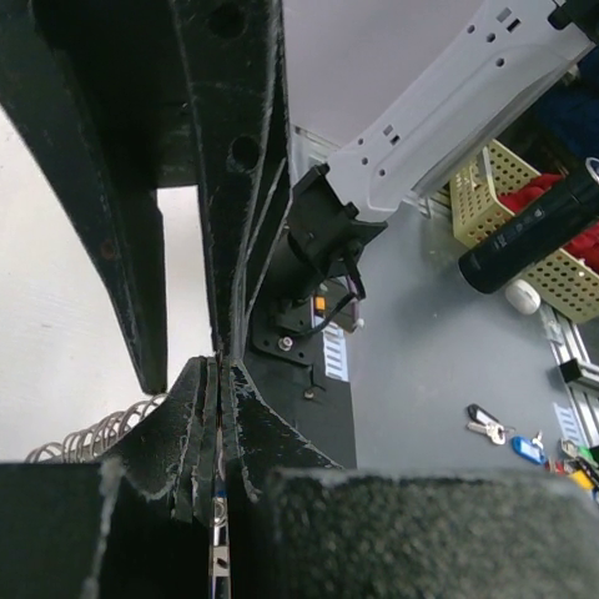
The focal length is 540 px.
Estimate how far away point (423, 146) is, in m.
0.426
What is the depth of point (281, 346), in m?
0.535
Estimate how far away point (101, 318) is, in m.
0.468
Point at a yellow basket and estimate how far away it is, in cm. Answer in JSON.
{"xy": [573, 287], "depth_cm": 80.7}
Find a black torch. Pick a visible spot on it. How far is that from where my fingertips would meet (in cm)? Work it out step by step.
Where the fingertips would meet: pixel (219, 370), depth ≈ 14.9 cm
Black torch: pixel (583, 199), depth ≈ 63.8 cm
Ahead = object depth − fingertip depth = 63.8 − 14.9 = 48.9 cm
Right of the fingertips ≈ 42.7 cm
Down from the fingertips ≈ -14.3 cm
Total distance = √(ahead² + right² + down²) = √(48.9² + 42.7² + (-14.3)²) = 66.5 cm
